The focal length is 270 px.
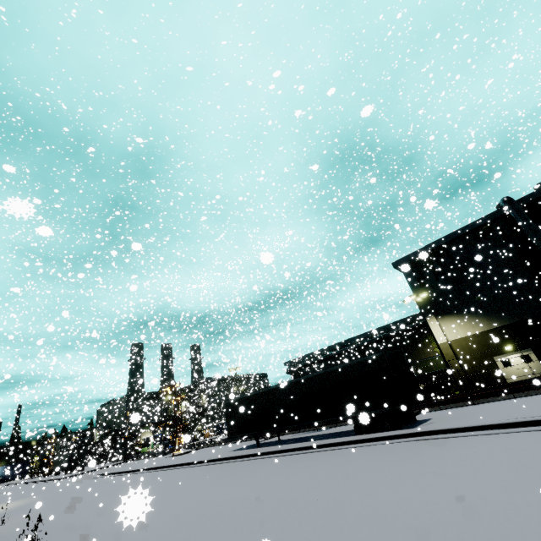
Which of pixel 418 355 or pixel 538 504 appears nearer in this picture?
pixel 538 504

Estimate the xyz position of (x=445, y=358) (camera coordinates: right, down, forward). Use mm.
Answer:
(18815, 9475, 29016)

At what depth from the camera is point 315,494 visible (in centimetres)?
760

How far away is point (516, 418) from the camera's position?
9.81 metres

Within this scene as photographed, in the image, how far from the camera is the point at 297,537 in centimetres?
534

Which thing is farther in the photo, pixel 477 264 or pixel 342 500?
pixel 477 264

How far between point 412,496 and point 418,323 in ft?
126

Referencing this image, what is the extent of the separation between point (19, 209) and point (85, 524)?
47.3 feet

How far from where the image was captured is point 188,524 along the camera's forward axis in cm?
761

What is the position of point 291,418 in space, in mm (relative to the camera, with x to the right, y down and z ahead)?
(1385, 9867, 18094)

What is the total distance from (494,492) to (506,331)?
2832cm

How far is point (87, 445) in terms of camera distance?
3004 inches

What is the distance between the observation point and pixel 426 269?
32.6 metres

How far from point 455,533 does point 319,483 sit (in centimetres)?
532

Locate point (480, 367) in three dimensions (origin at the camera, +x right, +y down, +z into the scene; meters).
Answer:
(21.19, 9.76, 27.28)

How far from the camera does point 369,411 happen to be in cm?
1451

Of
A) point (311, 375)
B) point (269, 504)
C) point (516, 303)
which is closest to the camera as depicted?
point (269, 504)

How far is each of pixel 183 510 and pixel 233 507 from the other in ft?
7.60

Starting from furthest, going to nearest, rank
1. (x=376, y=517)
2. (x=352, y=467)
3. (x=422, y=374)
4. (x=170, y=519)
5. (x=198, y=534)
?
(x=422, y=374) → (x=352, y=467) → (x=170, y=519) → (x=198, y=534) → (x=376, y=517)

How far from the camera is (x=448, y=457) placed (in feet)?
26.7

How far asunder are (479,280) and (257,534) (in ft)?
107

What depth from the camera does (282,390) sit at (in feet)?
62.4

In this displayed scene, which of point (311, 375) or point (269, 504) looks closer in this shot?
point (269, 504)
